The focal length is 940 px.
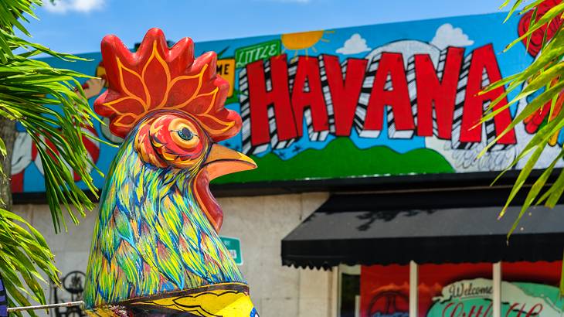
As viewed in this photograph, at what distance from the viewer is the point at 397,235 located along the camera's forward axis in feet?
31.1

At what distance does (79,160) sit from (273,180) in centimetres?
531

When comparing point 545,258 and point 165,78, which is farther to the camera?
point 545,258

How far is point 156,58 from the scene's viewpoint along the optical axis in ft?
12.7

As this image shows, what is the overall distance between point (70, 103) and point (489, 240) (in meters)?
4.83

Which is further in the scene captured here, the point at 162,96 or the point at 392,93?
the point at 392,93

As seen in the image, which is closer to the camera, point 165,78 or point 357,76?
point 165,78

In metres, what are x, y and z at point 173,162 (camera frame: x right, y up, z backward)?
(-0.44, -0.02, -3.82)

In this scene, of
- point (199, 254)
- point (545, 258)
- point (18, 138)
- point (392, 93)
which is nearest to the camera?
point (199, 254)

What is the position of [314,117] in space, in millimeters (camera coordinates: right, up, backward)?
(374, 473, -10922)

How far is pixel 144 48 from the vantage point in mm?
3865

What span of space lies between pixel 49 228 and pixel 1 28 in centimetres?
738

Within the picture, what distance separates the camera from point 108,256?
3.70 m

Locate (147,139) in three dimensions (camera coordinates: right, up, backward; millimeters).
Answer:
(-551, 77, -3830)

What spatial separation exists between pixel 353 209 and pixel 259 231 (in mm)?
1415

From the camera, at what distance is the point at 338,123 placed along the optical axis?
1082 centimetres

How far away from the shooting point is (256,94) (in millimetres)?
11234

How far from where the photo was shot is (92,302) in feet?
12.3

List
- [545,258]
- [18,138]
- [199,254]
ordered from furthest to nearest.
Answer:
1. [18,138]
2. [545,258]
3. [199,254]

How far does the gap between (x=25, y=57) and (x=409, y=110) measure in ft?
19.2

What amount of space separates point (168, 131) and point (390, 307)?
24.0 feet

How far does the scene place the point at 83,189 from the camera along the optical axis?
12.0 metres

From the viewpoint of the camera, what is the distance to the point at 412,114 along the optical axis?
416 inches
